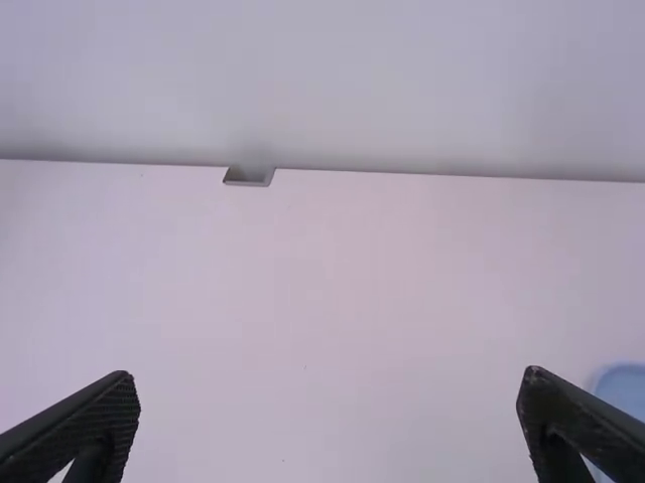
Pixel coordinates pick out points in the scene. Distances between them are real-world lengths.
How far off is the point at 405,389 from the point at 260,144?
34.0cm

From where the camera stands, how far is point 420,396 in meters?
0.319

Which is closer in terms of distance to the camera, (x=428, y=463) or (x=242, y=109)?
(x=428, y=463)

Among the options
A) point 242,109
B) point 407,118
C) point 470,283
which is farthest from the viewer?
point 242,109

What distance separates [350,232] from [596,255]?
23.5 cm

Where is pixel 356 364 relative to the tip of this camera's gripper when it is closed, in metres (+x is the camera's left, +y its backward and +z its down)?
(-0.027, -0.248, 0.068)

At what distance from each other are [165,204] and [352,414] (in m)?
0.338

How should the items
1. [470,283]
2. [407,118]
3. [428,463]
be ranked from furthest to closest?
[407,118], [470,283], [428,463]

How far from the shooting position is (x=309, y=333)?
0.366 meters

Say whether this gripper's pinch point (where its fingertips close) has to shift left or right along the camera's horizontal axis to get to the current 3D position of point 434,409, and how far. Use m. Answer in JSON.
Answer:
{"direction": "right", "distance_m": 0.087}

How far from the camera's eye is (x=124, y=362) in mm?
378

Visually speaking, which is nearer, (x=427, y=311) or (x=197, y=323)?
(x=427, y=311)

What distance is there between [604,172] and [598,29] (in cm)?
16.8

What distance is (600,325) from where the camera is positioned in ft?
1.079

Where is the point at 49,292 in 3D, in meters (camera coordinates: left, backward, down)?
(0.309, -0.442, 0.052)

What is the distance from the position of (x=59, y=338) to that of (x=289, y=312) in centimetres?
24.3

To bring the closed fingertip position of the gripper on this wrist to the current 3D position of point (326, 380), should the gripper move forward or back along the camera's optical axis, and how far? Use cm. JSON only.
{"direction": "forward", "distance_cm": 24.4}

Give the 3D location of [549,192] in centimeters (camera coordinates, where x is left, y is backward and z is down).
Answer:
(-23.9, -41.5, -5.7)

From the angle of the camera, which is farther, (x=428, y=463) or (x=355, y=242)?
(x=355, y=242)

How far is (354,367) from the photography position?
34.1 cm

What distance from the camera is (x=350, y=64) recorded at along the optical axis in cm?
39.0

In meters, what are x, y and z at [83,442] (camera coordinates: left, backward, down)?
(0.046, -0.075, 0.038)

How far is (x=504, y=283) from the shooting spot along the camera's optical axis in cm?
36.4

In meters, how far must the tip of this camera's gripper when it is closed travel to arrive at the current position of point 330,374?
0.258

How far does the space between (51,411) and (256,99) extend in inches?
16.78

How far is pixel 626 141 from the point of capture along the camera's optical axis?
392mm

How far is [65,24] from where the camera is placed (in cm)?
42.0
